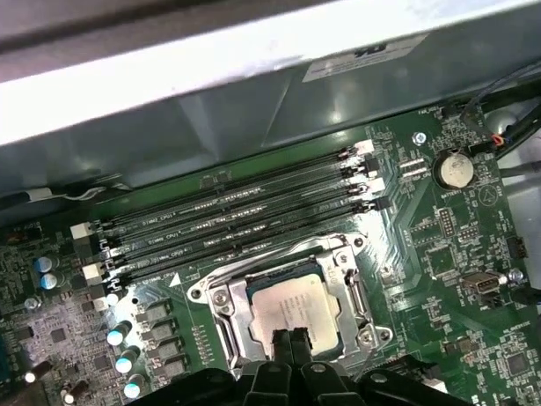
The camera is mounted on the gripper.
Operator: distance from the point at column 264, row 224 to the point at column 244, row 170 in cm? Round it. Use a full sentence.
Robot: The estimated distance from the point at column 244, row 170 to the point at column 264, row 224 is 3 centimeters.
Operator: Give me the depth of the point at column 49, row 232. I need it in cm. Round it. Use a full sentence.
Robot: Measured from the camera, the point at column 49, row 232 is 18 centimeters away.
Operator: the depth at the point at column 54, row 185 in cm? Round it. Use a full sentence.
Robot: From the viewpoint of this photo, the point at column 54, row 185 is 14 centimeters away.
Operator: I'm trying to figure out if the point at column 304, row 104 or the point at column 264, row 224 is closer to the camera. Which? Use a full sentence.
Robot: In the depth comparison of the point at column 304, row 104 and the point at column 264, row 224, the closer one is the point at column 304, row 104.
